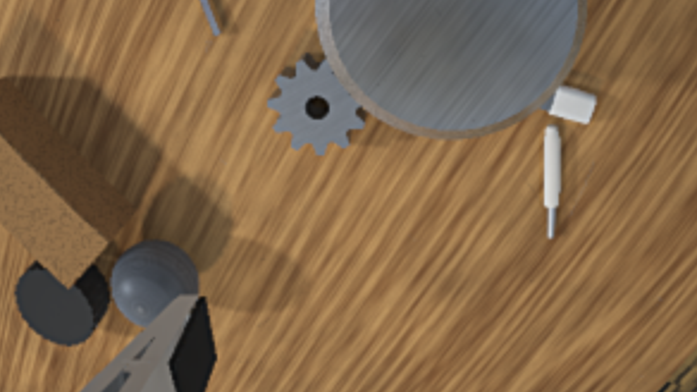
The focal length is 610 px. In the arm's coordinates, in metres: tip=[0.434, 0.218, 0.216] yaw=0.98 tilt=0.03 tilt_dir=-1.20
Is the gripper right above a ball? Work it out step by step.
Ball: at (151, 280)
Going straight down, the gripper lands at: (429, 88)
Gap right in the image ≈ -0.130 m
Gap up in the image ≈ -0.076 m
Image right, in the arm's axes = (cos(yaw), sin(yaw)) = (cos(0.98), sin(0.98)) = (0.557, 0.830)
Image up, in the arm's axes = (-sin(yaw), cos(yaw)) = (-0.830, 0.557)
Move = gap right × image right + gap up × image up = -0.130 × (0.557, 0.830) + (-0.076) × (-0.830, 0.557) = (-0.009, -0.150) m
Goal = tip + move = (0.434, 0.218) + (-0.009, -0.150) = (0.425, 0.068) m
Length of the move = √((-0.009)² + (-0.150)²) = 0.150 m
Lined up (within 0.02 m)? 0.150 ≥ 0.02, so no
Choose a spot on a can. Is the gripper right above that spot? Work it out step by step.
Can: at (452, 3)
Going straight down, the gripper lands at: (429, 88)
Gap right in the image ≈ -0.001 m
Gap up in the image ≈ 0.050 m
Image right, in the arm's axes = (cos(yaw), sin(yaw)) = (cos(0.98), sin(0.98)) = (0.557, 0.830)
Image up, in the arm's axes = (-sin(yaw), cos(yaw)) = (-0.830, 0.557)
Move = gap right × image right + gap up × image up = -0.001 × (0.557, 0.830) + 0.050 × (-0.830, 0.557) = (-0.042, 0.027) m
Goal = tip + move = (0.434, 0.218) + (-0.042, 0.027) = (0.392, 0.245) m
Length of the move = √((-0.042)² + 0.027²) = 0.050 m
Lined up (within 0.02 m)? 0.050 ≥ 0.02, so no
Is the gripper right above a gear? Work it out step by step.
Gear: at (311, 115)
Going straight down, the gripper lands at: (429, 88)
Gap right in the image ≈ -0.052 m
Gap up in the image ≈ -0.007 m
Image right, in the arm's axes = (cos(yaw), sin(yaw)) = (cos(0.98), sin(0.98)) = (0.557, 0.830)
Image up, in the arm's axes = (-sin(yaw), cos(yaw)) = (-0.830, 0.557)
Move = gap right × image right + gap up × image up = -0.052 × (0.557, 0.830) + (-0.007) × (-0.830, 0.557) = (-0.023, -0.047) m
Goal = tip + move = (0.434, 0.218) + (-0.023, -0.047) = (0.411, 0.171) m
Length of the move = √((-0.023)² + (-0.047)²) = 0.052 m
Lined up (within 0.02 m)? 0.052 ≥ 0.02, so no
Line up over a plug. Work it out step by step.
Plug: at (571, 104)
Going straight down, the gripper lands at: (429, 88)
Gap right in the image ≈ 0.064 m
Gap up in the image ≈ -0.005 m
Image right, in the arm's axes = (cos(yaw), sin(yaw)) = (cos(0.98), sin(0.98)) = (0.557, 0.830)
Image up, in the arm's axes = (-sin(yaw), cos(yaw)) = (-0.830, 0.557)
Move = gap right × image right + gap up × image up = 0.064 × (0.557, 0.830) + (-0.005) × (-0.830, 0.557) = (0.040, 0.050) m
Goal = tip + move = (0.434, 0.218) + (0.040, 0.050) = (0.474, 0.268) m
Length of the move = √(0.040² + 0.050²) = 0.064 m
Already lined up (within 0.02 m)? 0.064 ≥ 0.02, so no
